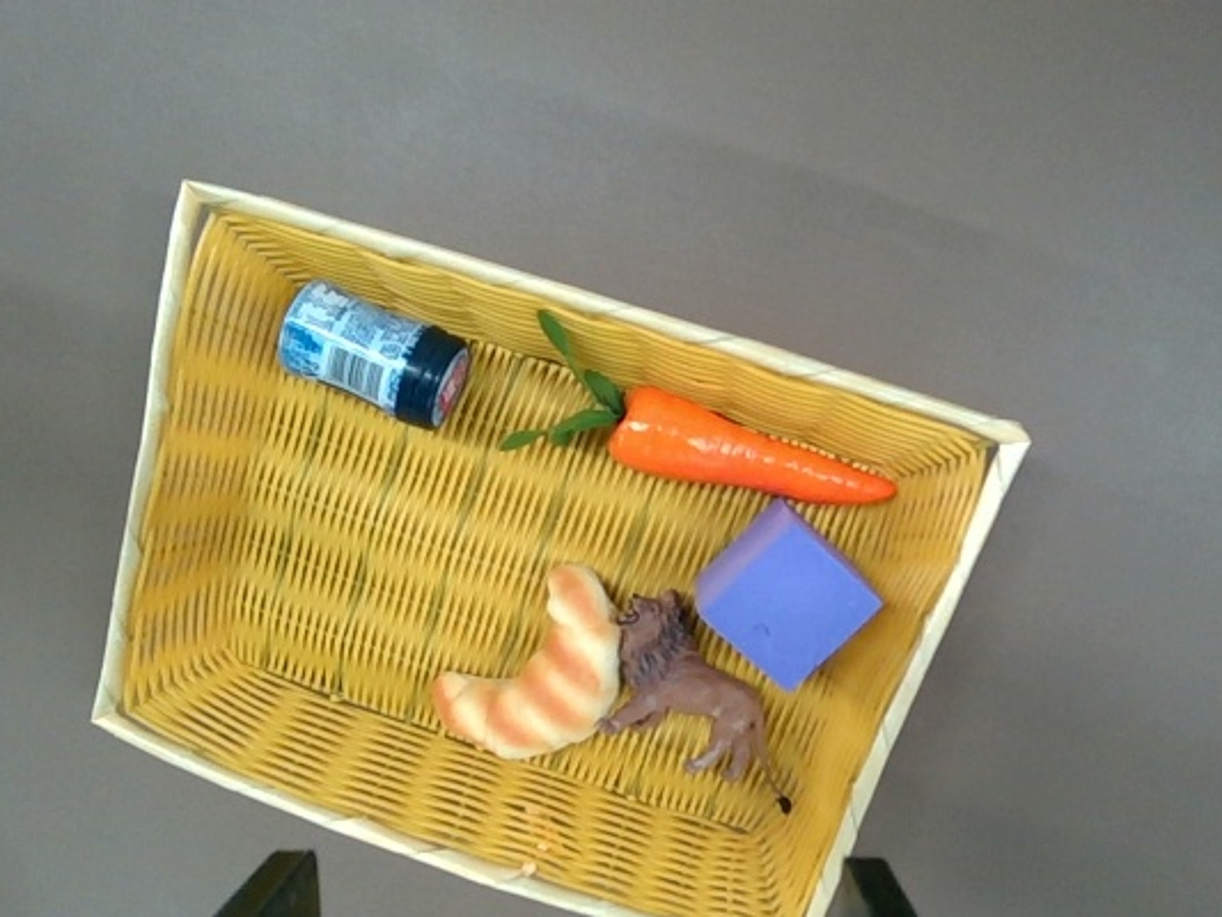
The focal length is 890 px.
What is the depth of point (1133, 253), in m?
0.422
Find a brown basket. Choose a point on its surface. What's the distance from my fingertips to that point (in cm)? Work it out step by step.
Where the fingertips would meet: pixel (589, 876), depth ≈ 16.4 cm
Brown basket: pixel (324, 555), depth ≈ 48.6 cm
Ahead = object depth − fingertip depth = 48.6 − 16.4 = 32.2 cm
Right of the fingertips ≈ -16.7 cm
Down from the fingertips ≈ -5.9 cm
Total distance = √(ahead² + right² + down²) = √(32.2² + (-16.7)² + (-5.9)²) = 36.7 cm
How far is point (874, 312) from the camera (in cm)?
43.8
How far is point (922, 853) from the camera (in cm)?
49.5
